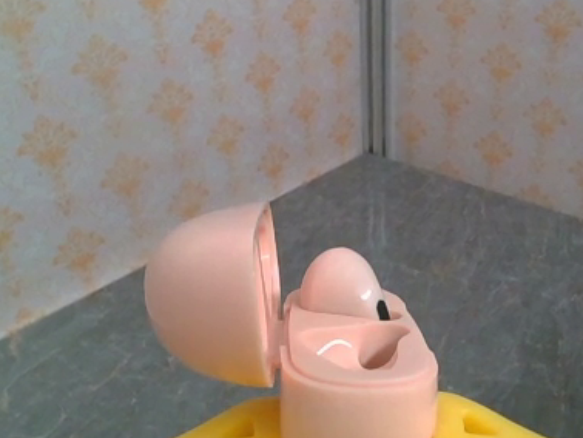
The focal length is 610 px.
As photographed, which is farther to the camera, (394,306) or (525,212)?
(525,212)

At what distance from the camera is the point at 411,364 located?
0.07 meters

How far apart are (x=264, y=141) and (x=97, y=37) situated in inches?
10.43

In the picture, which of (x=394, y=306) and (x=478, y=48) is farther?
(x=478, y=48)

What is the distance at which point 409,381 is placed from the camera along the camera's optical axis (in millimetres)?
68

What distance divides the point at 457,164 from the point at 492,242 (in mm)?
230

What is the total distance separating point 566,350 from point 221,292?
528 mm

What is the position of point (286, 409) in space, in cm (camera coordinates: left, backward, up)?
(0.0, -7.2, -2.2)

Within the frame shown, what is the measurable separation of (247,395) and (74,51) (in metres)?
0.36

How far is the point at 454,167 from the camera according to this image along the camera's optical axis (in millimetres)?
890

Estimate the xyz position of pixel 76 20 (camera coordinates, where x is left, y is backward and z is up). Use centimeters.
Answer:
(20.4, -59.4, 18.9)

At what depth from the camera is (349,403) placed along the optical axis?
0.221 ft

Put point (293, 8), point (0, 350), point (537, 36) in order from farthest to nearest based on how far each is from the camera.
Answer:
point (293, 8), point (537, 36), point (0, 350)

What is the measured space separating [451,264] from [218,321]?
610mm

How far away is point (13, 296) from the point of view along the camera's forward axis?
63.4 cm

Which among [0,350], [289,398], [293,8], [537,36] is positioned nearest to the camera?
[289,398]

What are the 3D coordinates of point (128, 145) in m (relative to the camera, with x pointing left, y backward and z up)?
(0.175, -0.675, 0.080)

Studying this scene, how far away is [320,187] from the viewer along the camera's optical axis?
0.84 metres

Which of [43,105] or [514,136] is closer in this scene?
[43,105]

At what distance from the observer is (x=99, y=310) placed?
63.4 cm

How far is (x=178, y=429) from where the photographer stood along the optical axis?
489 mm

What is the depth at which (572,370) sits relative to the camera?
19.72 inches

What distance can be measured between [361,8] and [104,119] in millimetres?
415
